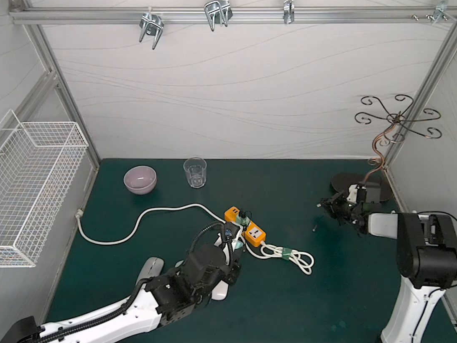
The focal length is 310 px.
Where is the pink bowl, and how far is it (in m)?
(140, 180), 1.130 m
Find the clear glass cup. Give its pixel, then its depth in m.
(195, 168), 1.159 m
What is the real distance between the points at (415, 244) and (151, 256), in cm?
71.0
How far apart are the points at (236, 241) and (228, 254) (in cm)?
4.7
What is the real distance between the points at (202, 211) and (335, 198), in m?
0.449
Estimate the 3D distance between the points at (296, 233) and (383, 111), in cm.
48.1
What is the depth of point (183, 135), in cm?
116.2
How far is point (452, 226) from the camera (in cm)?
58.0
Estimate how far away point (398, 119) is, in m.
0.909
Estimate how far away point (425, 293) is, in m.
0.579
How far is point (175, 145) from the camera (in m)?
1.212
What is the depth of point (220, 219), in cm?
104.7
